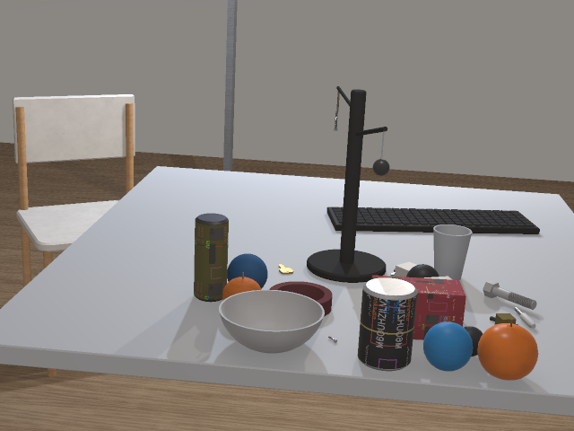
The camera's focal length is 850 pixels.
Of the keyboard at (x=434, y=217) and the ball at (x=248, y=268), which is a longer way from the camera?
the keyboard
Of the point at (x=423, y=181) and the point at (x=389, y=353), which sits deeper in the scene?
the point at (x=423, y=181)
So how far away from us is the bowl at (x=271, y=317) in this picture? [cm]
127 centimeters
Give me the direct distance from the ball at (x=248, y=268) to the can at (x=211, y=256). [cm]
7 centimeters
